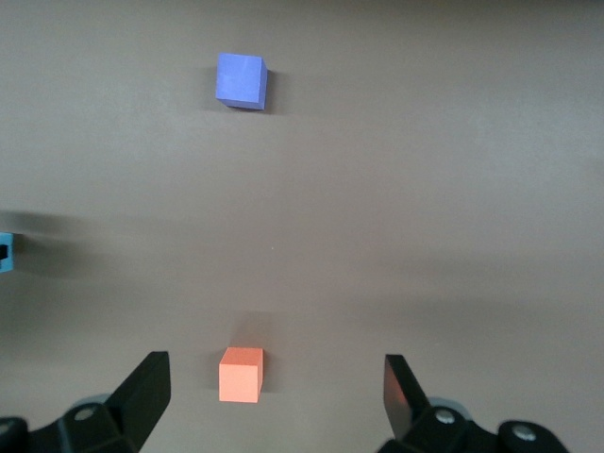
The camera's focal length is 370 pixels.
- the orange block at pixel (240,368) width, estimated: 7 centimeters
- range to the blue block at pixel (242,75): 50 centimeters
- estimated 3D distance, the orange block at pixel (240,368) to the blue block at pixel (242,75): 43 centimeters
